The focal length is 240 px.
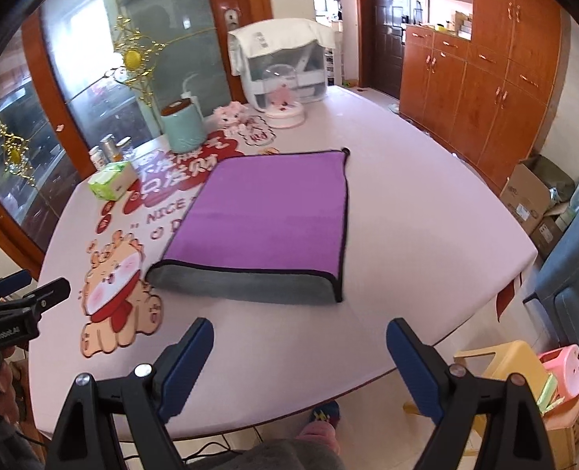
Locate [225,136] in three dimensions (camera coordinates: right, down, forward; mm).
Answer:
(-179, -275, 617)

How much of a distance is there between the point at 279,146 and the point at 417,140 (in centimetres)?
34.7

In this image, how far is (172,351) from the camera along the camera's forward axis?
8.1 cm

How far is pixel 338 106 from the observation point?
0.670 metres

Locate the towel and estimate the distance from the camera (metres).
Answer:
(268, 219), 0.386 metres

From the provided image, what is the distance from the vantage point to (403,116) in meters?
1.998

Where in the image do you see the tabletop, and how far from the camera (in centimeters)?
(417, 219), 35.5 centimeters

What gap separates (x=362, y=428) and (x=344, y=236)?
2.918 ft

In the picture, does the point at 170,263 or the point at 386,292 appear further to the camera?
the point at 170,263

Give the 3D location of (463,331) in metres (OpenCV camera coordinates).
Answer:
(0.838, 0.451, 0.869)

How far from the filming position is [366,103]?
26.57 inches

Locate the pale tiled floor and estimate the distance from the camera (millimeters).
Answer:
(378, 412), 746 millimeters

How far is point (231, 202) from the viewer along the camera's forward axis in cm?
42.3

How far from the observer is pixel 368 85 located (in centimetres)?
287.2

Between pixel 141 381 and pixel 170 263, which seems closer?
pixel 141 381

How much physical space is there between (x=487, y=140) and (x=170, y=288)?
199.9 cm

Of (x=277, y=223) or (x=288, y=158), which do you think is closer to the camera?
(x=277, y=223)

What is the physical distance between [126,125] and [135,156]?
16.6 cm

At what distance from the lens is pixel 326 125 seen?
23.06 inches

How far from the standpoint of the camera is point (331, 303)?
28.0cm
